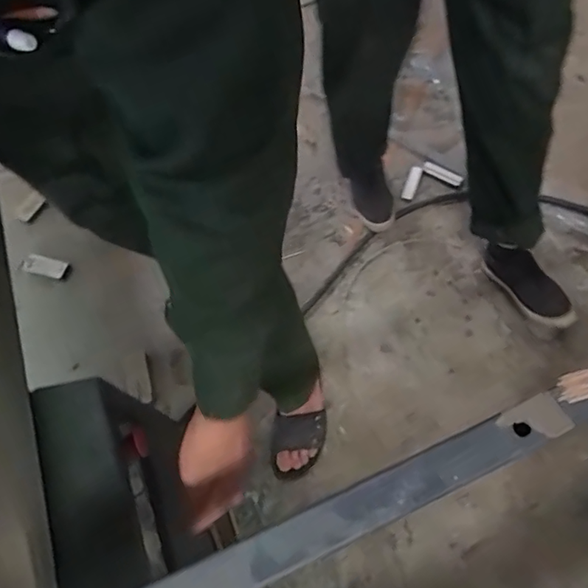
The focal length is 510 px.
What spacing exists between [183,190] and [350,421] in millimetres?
854

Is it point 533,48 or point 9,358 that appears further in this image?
point 533,48

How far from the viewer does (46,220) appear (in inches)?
54.81

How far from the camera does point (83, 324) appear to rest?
4.226 ft

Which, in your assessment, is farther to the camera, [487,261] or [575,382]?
[487,261]

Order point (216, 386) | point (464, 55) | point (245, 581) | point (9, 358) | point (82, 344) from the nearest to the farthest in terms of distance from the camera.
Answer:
point (245, 581) < point (216, 386) < point (9, 358) < point (464, 55) < point (82, 344)

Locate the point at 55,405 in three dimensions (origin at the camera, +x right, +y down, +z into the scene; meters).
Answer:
(-0.260, 0.121, 0.599)

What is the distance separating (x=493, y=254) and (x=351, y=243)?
355 mm

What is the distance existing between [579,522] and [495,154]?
2.387 ft

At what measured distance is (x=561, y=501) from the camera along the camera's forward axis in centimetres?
100.3

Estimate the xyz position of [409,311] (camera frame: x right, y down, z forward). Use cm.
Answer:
(28.4, 4.2, 123.0)

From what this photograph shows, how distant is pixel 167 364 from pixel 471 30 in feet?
3.07

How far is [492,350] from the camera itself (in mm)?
1167

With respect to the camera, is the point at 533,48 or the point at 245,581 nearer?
the point at 245,581

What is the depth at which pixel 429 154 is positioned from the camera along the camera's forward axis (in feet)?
4.49

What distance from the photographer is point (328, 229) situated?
1.32 metres

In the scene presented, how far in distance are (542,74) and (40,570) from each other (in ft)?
2.80

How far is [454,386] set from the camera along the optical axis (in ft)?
3.81

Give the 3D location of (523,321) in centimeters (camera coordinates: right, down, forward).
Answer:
(54.2, 6.4, 116.0)

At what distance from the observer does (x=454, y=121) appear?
4.492 ft

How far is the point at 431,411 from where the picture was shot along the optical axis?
1133 millimetres

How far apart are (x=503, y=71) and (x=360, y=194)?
0.57 m

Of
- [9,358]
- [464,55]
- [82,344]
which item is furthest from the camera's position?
[82,344]
